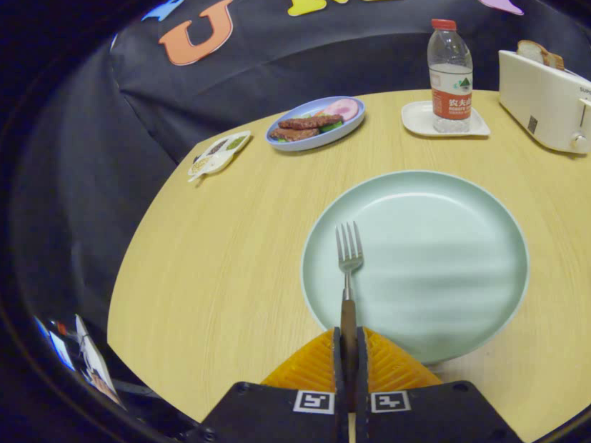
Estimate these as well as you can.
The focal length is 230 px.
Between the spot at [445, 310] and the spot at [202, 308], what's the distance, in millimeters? 290 mm
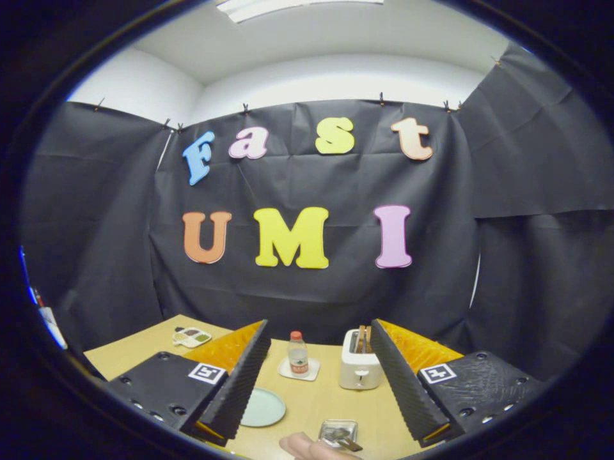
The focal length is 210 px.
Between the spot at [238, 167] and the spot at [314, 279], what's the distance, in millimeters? 771 mm
